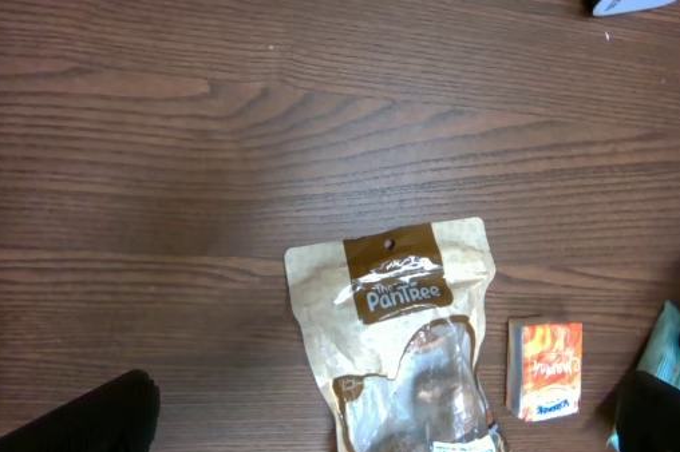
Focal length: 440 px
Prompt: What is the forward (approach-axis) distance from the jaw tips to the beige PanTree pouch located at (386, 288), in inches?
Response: approx. 7.5 in

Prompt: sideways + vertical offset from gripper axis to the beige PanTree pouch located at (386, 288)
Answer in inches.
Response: right by 0.2 in, then down by 3.6 in

